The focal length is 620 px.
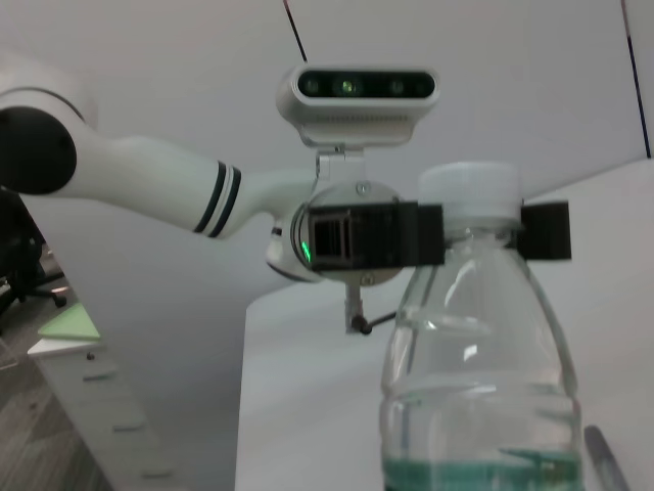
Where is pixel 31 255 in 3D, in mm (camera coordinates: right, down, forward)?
(-1773, 48, 3659)

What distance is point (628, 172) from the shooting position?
83.3 centimetres

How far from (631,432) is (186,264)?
1.932ft

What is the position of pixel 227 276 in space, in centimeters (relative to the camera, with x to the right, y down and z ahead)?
(-14.8, 4.1, 85.7)

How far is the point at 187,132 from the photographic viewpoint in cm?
79.7

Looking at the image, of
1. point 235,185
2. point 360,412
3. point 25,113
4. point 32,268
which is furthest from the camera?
point 32,268

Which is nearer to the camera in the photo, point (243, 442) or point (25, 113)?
point (25, 113)

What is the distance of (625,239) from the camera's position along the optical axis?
0.676 metres

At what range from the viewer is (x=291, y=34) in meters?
0.768

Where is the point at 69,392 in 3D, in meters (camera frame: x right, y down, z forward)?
(-0.693, 0.381, 1.640)

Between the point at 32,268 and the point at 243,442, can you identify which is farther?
the point at 32,268

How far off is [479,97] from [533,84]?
0.235 feet

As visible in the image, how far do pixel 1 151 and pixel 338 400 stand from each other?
34.8 centimetres

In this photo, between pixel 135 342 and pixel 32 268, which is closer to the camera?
pixel 135 342

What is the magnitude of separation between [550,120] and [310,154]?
32.4 cm

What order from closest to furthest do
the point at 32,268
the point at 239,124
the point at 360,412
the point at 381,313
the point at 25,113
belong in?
the point at 25,113
the point at 360,412
the point at 381,313
the point at 239,124
the point at 32,268

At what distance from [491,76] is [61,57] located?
0.532 m

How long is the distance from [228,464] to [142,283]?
331 mm

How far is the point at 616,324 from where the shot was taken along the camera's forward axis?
546mm

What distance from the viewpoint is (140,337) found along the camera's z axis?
880 mm

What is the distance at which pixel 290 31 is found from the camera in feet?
2.515

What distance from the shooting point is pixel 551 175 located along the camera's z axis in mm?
861

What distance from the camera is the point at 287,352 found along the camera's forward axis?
69.6cm
